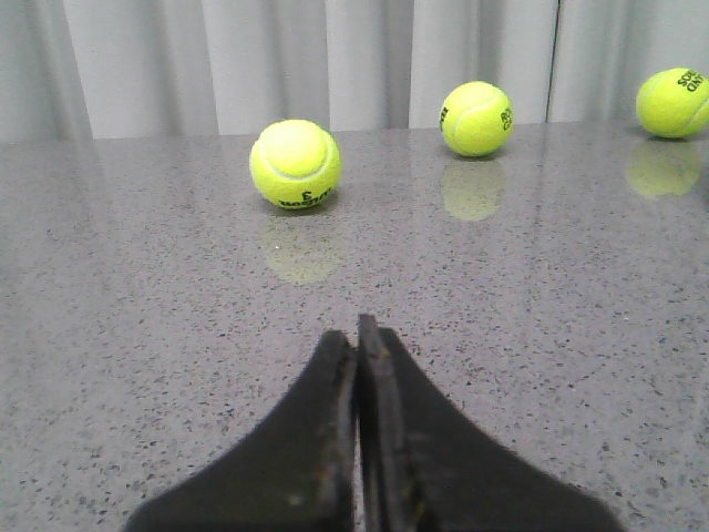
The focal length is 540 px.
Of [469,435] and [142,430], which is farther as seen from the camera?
[142,430]

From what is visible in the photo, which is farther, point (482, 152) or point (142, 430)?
point (482, 152)

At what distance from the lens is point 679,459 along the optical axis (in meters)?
0.187

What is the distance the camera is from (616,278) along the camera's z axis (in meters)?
0.300

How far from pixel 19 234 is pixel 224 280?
7.43 inches

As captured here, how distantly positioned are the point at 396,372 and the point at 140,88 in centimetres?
64.2

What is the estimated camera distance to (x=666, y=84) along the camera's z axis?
0.515 meters

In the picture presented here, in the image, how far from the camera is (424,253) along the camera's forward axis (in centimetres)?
34.0

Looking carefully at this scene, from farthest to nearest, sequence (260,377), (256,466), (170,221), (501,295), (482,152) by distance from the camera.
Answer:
(482,152) → (170,221) → (501,295) → (260,377) → (256,466)

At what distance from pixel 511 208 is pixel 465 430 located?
1.114 ft

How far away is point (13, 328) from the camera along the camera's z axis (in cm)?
28.5

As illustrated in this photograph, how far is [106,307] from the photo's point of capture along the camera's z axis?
0.981 feet

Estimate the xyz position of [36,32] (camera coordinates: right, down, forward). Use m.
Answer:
(-0.365, -0.238, 0.625)

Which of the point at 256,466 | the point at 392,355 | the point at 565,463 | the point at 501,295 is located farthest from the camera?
the point at 501,295

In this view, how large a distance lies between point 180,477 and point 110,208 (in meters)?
0.304

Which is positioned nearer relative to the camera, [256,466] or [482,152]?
[256,466]

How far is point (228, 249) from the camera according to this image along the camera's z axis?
0.360m

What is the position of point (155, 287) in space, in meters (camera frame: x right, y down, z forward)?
(-0.116, 0.027, 0.317)

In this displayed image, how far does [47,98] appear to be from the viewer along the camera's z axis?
2.162 feet

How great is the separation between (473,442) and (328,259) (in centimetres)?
26.8

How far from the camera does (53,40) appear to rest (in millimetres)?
631

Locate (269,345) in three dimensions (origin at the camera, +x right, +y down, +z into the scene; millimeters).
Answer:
(-41, 50, 260)

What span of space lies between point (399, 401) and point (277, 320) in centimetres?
20.0
